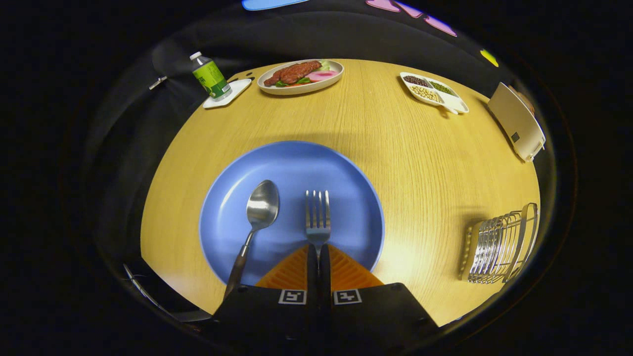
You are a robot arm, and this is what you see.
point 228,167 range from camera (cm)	17.7
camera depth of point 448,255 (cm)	13.1
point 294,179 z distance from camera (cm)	18.7
